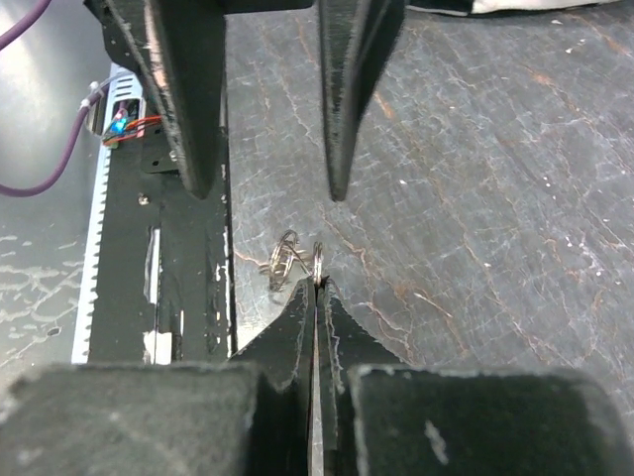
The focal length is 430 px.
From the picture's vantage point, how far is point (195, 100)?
0.468 ft

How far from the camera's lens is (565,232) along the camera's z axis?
0.364 meters

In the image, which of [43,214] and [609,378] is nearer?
[609,378]

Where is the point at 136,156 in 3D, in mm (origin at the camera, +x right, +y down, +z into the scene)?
(-178, -81, 424)

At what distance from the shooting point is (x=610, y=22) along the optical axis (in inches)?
18.76

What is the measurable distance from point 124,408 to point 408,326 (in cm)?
32.1

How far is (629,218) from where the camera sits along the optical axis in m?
0.366

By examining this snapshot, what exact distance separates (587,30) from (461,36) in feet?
0.464

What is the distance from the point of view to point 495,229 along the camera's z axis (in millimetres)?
369

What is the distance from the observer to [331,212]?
38.6cm

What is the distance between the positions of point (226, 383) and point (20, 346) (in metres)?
0.395

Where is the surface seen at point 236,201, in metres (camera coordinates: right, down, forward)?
(-0.074, -0.033, 0.397)

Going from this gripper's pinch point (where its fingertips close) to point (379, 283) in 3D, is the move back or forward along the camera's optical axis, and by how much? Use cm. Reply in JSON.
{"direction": "forward", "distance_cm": 20.4}

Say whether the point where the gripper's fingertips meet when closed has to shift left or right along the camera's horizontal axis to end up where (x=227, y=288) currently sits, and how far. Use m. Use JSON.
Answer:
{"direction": "left", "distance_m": 0.075}

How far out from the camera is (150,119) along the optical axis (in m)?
0.436

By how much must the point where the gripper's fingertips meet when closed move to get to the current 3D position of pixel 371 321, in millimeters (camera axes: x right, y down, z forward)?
(44, 49, 189)

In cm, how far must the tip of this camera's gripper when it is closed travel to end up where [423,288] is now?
21.9

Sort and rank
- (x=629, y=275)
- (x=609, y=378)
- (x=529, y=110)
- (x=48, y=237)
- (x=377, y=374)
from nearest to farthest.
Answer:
1. (x=377, y=374)
2. (x=609, y=378)
3. (x=629, y=275)
4. (x=48, y=237)
5. (x=529, y=110)

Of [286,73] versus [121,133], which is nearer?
[121,133]

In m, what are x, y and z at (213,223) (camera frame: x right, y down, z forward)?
(-0.093, -0.013, 0.388)

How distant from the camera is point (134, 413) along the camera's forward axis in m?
0.031

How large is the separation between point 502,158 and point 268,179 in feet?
0.729

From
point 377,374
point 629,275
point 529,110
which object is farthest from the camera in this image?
point 529,110

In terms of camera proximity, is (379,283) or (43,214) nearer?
(379,283)

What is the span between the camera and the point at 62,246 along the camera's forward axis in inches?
15.10

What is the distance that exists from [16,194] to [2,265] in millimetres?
74

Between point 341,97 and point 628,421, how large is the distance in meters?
0.321
